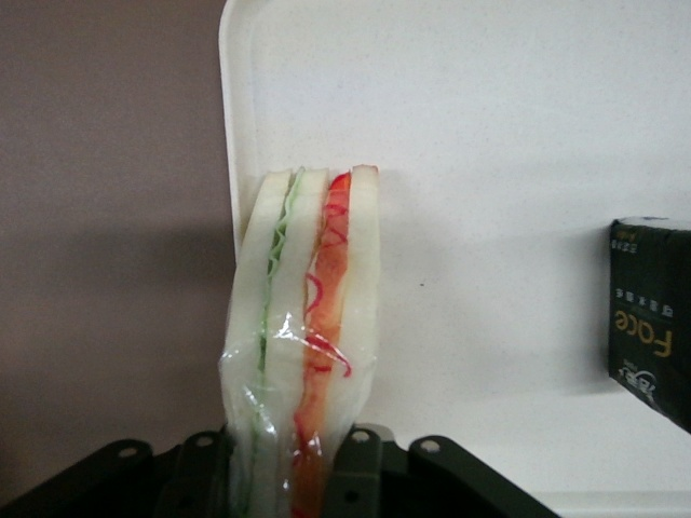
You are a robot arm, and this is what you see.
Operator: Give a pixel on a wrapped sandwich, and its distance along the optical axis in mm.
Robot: (308, 336), 123 mm
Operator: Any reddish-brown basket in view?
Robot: nope
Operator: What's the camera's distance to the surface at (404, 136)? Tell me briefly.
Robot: Approximately 184 mm.
